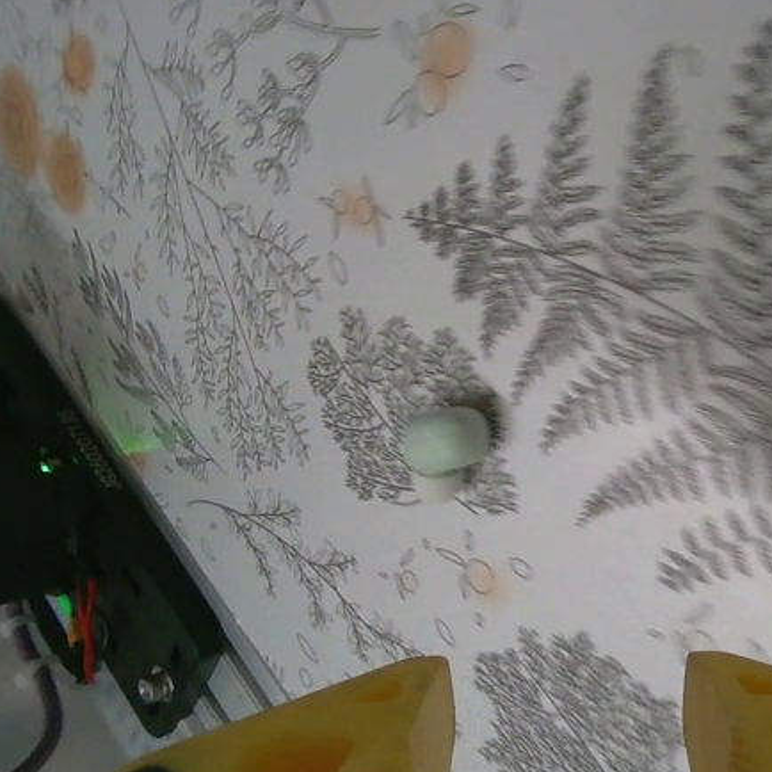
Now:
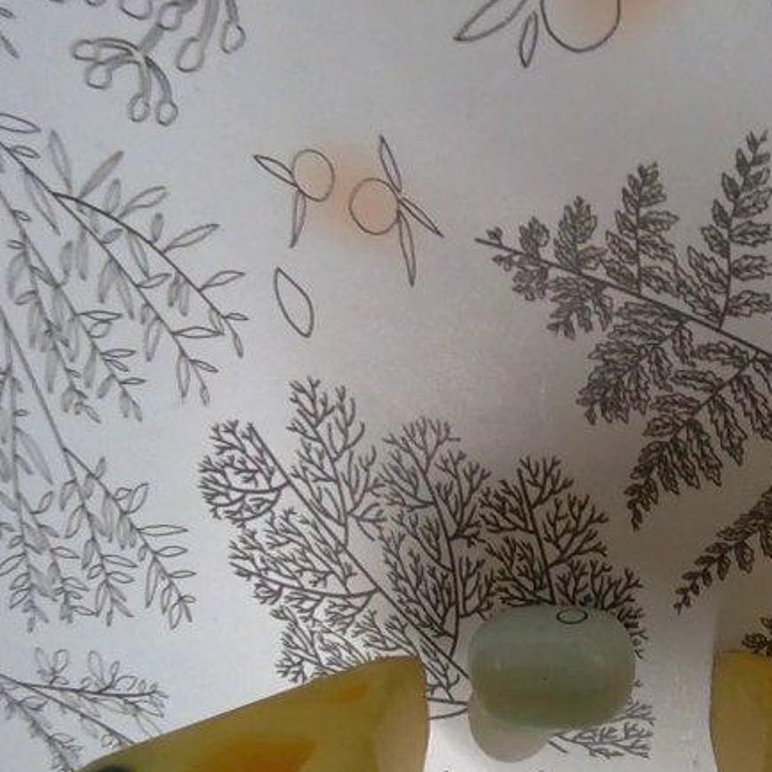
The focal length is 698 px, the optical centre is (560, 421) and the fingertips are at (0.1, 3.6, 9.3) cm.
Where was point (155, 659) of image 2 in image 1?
[295, 487]
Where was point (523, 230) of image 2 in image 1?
[421, 207]
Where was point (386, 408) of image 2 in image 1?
[378, 315]
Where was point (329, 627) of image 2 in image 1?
[365, 451]
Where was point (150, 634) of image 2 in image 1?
[292, 471]
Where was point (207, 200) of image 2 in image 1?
[303, 224]
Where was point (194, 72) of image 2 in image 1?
[295, 164]
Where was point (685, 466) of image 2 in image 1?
[503, 318]
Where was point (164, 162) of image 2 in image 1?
[286, 210]
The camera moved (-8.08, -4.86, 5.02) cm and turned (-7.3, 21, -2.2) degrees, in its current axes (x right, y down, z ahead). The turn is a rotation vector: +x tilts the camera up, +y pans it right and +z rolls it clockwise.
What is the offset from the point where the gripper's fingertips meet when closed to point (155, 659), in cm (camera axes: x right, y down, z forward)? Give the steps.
In image 1: (295, 487)
Lens distortion: small
Corrected for the turn = (295, 487) rotated by (7.3, -21, 2.2) degrees = (-64, 384)
Parallax in y = 384 - 659 = -275 px
Pixels from centre = 384 - 421 = -37 px
Depth = (focal length * move down - pixels from centre * move ahead) / parallax = (698 * (-4.86) - (-37) * 5.02) / (-275) = (-3392.28 - (-185.74)) / (-275) = -3206.54 / (-275) = 11.7 cm
Right of the camera = (x - centre x) * depth / focal length = (155 - 560) * 11.7 / 698 = -6.8 cm
Down from the camera = (y - centre y) * depth / focal length = (659 - 421) * 11.7 / 698 = 4.0 cm
Offset = (right, down, depth) - fingertips = (-6.8, 4.0, 11.7) - (0.1, 3.6, 9.3) = (-6.9, 0.4, 2.4) cm
If I closed now, would that point be between the fingertips? no
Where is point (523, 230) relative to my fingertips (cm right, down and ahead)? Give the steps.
In image 1: (421, 207)
Lens distortion: small
Corrected for the turn = (421, 207) rotated by (7.3, -21, 2.2) degrees = (115, 47)
Parallax in x = 115 - 523 = -408 px
Pixels from centre = 115 - 560 = -445 px
Depth = (focal length * move right - pixels from centre * move ahead) / parallax = (698 * (-8.08) - (-445) * 5.02) / (-408) = (-5639.84 - (-2233.9)) / (-408) = -3405.94 / (-408) = 8.3 cm
Right of the camera = (x - centre x) * depth / focal length = (523 - 560) * 8.3 / 698 = -0.4 cm
Down from the camera = (y - centre y) * depth / focal length = (230 - 421) * 8.3 / 698 = -2.3 cm
Offset = (right, down, depth) - fingertips = (-0.4, -2.3, 8.3) - (0.1, 3.6, 9.3) = (-0.5, -5.9, -1.0) cm
If I closed now, would that point be between the fingertips? no
